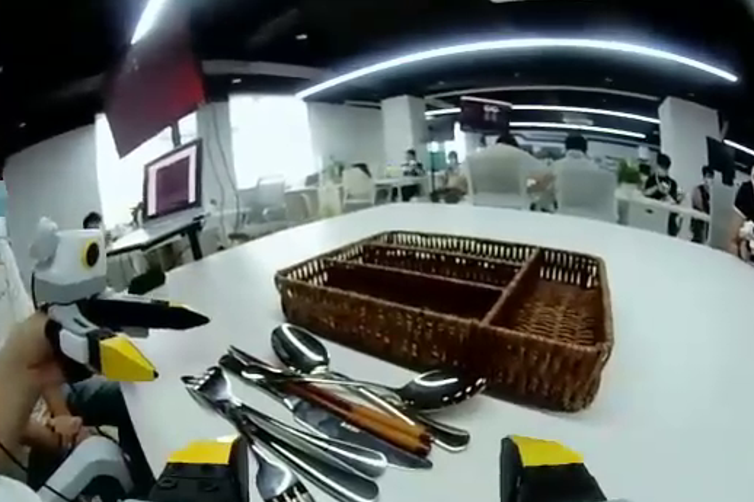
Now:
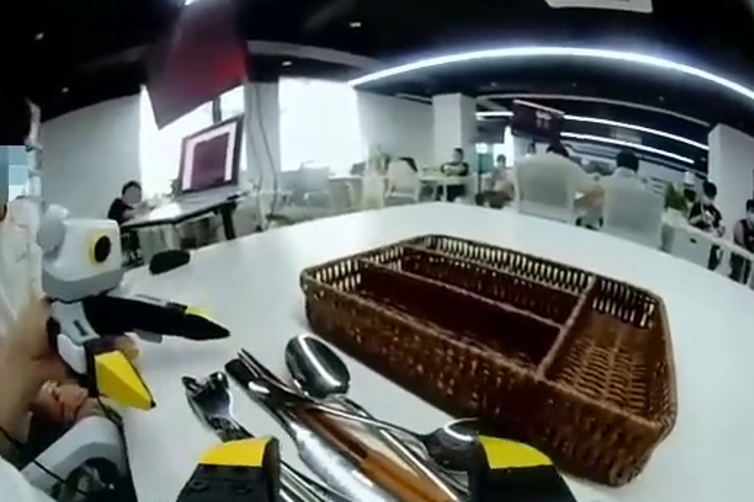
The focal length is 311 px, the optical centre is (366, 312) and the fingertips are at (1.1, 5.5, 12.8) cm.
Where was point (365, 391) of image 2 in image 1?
[343, 362]
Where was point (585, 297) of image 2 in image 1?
[529, 266]
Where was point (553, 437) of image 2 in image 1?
[506, 376]
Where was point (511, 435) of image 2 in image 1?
[471, 381]
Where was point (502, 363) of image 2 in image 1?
[452, 318]
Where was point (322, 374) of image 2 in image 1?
[305, 353]
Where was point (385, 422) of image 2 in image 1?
[363, 382]
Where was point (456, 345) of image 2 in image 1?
[412, 311]
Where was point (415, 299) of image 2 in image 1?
[377, 285]
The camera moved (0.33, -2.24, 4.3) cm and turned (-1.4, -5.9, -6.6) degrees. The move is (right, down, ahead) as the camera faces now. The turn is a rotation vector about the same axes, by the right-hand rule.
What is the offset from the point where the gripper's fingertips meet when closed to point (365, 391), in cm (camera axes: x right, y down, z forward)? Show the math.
Same point in image 1: (343, 362)
Lens distortion: small
With the camera's turn undone = (343, 362) rotated by (1.4, 5.9, 6.6) degrees = (370, 353)
Disparity in y = 353 - 391 = -38 px
Pixels from centre = 353 - 312 = 41 px
Depth = (focal length * move down - pixels from centre * move ahead) / disparity = (311 * (-2.24) - 41 * 4.3) / (-38) = (-696.64 - 176.3) / (-38) = -872.94 / (-38) = 23.0 cm
Right of the camera ≈ -0.1 cm
Down from the camera ≈ 6.0 cm
From the fingertips = (right, down, depth) - fingertips = (-0.1, 6.0, 23.0) - (1.1, 5.5, 12.8) = (-1.2, 0.5, 10.2) cm
Would the fingertips close on that exact spot? no
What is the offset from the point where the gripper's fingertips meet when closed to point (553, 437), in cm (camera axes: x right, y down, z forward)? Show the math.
Same point in image 1: (506, 376)
Lens distortion: too large to triangulate
Estimated depth ≈ 14.5 cm
Right of the camera ≈ 10.8 cm
Down from the camera ≈ 7.2 cm
From the fingertips = (right, down, depth) - fingertips = (10.8, 7.2, 14.5) - (1.1, 5.5, 12.8) = (9.7, 1.7, 1.7) cm
Would the fingertips close on that exact spot? no
